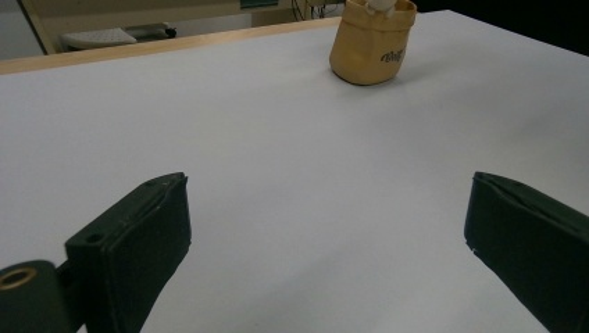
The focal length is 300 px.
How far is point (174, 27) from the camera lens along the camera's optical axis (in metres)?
1.898

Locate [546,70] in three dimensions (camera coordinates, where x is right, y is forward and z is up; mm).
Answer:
(350, 416, 135)

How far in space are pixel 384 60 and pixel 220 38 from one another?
0.888ft

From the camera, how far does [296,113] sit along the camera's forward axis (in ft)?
0.933

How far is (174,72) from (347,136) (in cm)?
20.3

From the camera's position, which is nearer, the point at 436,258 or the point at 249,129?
the point at 436,258

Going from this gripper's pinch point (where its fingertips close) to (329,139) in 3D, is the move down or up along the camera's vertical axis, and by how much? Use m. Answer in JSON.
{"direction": "up", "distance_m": 0.031}

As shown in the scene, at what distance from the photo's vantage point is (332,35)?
0.453 metres

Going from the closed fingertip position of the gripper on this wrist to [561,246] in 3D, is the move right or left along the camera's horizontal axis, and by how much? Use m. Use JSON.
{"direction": "right", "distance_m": 0.048}

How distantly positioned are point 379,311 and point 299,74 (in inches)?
10.53

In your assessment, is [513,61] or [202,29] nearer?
[513,61]

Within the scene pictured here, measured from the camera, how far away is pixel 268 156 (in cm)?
23.6

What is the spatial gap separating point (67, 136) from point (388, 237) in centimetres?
25.0

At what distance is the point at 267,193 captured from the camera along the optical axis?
0.206 m

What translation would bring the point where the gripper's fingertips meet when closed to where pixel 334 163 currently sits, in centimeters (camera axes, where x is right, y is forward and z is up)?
(2.1, 12.2, 1.0)

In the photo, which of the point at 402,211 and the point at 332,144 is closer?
the point at 402,211

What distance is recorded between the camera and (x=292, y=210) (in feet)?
0.646

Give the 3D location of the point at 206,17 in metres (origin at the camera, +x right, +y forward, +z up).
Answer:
(-0.412, 1.394, 0.695)

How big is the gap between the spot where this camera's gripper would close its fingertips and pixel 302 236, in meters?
0.077

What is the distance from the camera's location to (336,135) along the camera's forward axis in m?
0.263

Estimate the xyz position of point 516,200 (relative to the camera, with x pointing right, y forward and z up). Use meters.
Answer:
(0.055, 0.075, -0.008)

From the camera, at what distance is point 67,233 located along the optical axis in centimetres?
17.0

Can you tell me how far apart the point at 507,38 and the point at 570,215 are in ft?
1.910

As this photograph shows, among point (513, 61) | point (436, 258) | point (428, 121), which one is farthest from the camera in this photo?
point (513, 61)

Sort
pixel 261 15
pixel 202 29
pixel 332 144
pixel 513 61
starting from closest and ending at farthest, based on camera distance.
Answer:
1. pixel 332 144
2. pixel 513 61
3. pixel 261 15
4. pixel 202 29

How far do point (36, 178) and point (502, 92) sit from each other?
1.494ft

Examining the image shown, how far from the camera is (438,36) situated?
48.6 centimetres
